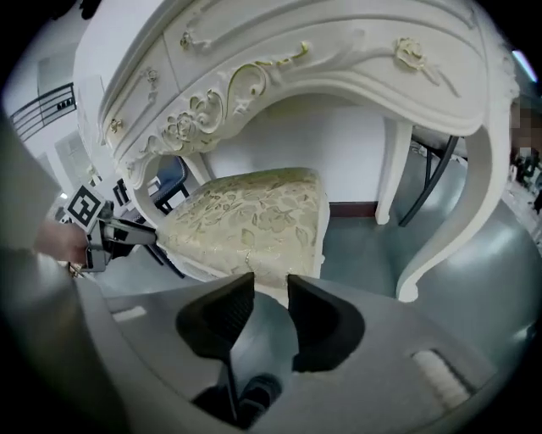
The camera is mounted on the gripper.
In this image, the depth of the point at [330, 160] is roughly 19.6in.
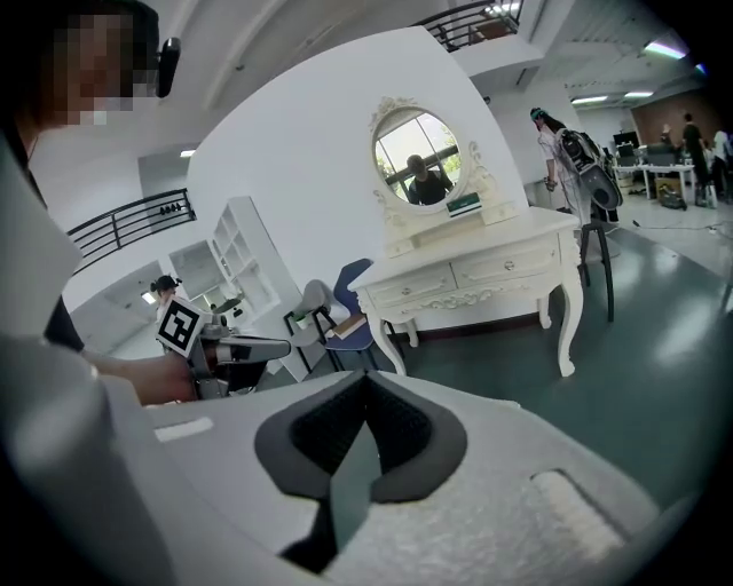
In this image, the depth of the point at [337, 339] is roughly 43.9in.
